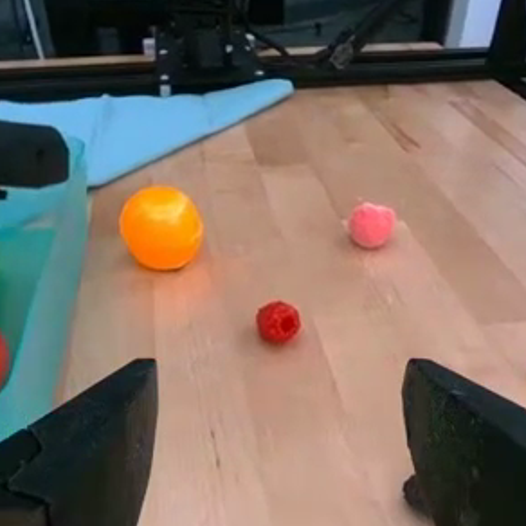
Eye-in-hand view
(1) If a tool sweeps the small red fruit near (280, 319) leftward in the camera image, does the small red fruit near (280, 319) get closer to the orange ball-shaped fruit near (159, 213)?
Solution: yes
(2) Counting pixel columns from the left edge, does the orange ball-shaped fruit near (159, 213) come before the middle column?
Solution: yes
(3) Suppose you tipped the photo onto its side so its top edge faced right. Which of the orange ball-shaped fruit near (159, 213) or the small red fruit near (280, 319) would sit nearer the right edge?
Solution: the orange ball-shaped fruit
